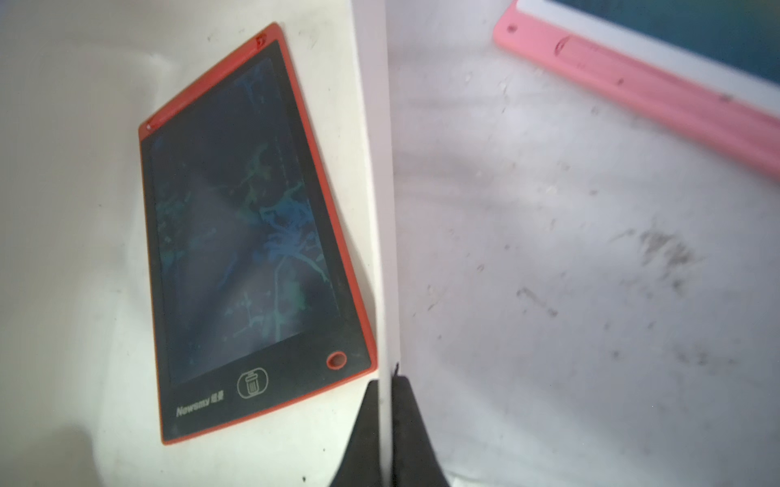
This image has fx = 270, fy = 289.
Input: how big is the tablet at (264, 335) lengthwise
Output: about 21.3 cm
Input: At what distance from the camera does the tablet at (264, 335) appear?
Output: about 15.1 cm
